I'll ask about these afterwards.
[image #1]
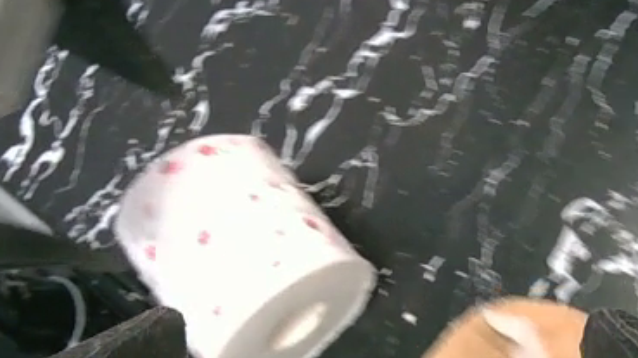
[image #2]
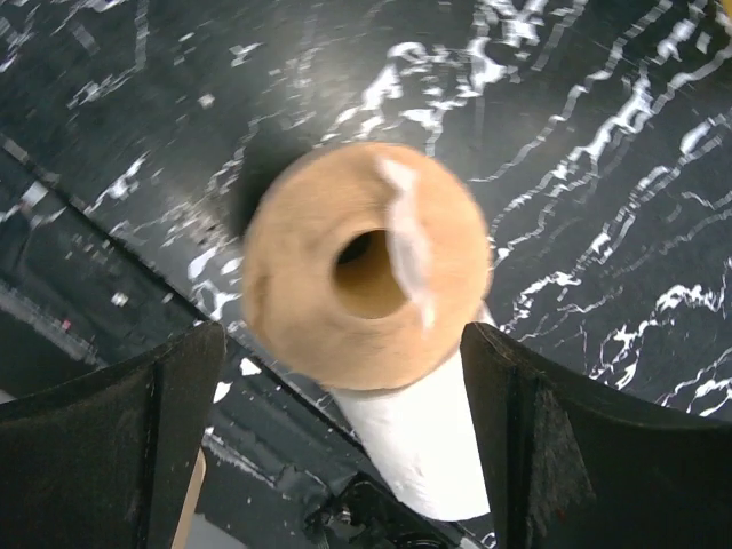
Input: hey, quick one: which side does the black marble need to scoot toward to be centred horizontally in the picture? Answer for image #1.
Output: Left
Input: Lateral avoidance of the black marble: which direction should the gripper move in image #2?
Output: Left
